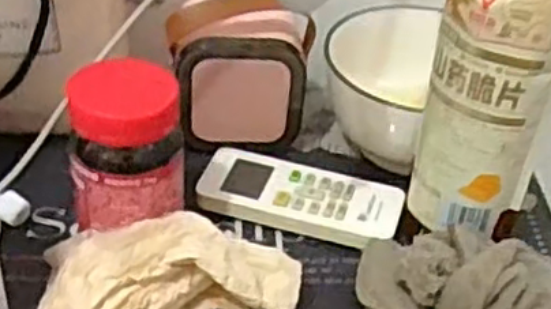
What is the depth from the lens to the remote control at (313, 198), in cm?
56.5
